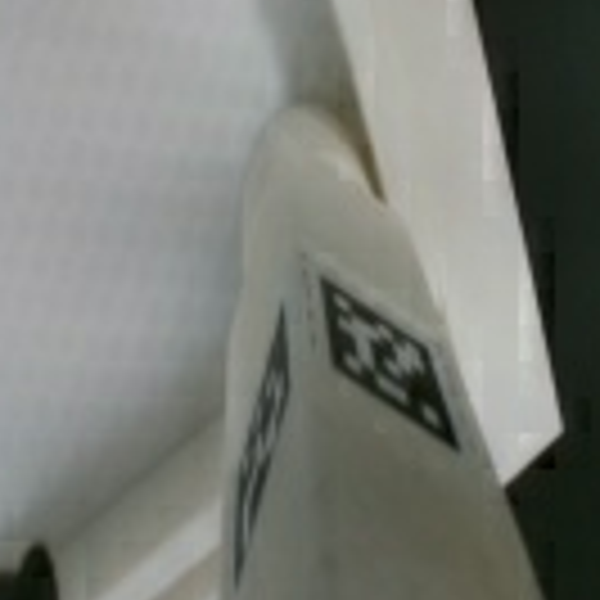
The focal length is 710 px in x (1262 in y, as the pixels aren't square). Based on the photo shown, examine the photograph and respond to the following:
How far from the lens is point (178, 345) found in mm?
191

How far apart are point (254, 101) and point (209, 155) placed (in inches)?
0.55

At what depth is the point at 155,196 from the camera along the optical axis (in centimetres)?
18.2

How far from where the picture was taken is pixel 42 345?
7.39 inches

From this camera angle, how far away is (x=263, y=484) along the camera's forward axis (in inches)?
3.91

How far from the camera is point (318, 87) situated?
18.0 centimetres

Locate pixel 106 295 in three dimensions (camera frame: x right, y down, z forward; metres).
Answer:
(-0.050, -0.001, 0.186)

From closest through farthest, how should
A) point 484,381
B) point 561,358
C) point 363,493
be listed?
point 363,493, point 484,381, point 561,358

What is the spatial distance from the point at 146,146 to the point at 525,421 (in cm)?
10.1

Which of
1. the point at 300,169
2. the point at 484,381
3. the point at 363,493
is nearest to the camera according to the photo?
the point at 363,493

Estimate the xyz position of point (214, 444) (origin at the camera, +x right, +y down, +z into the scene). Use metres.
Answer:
(-0.023, 0.021, 0.189)

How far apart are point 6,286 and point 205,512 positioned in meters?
0.061

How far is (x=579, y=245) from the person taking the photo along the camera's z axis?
0.199m

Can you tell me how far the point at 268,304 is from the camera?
124mm

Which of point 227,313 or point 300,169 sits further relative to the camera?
point 227,313

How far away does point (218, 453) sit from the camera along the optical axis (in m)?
0.185

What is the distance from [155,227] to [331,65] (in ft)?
0.167

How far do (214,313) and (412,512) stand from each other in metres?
0.114

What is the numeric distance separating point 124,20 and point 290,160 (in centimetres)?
4.9

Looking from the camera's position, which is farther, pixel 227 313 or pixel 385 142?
pixel 227 313

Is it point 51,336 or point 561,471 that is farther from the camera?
point 561,471

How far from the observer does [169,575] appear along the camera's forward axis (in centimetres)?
17.4

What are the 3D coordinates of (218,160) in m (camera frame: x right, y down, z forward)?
(-0.021, -0.020, 0.182)
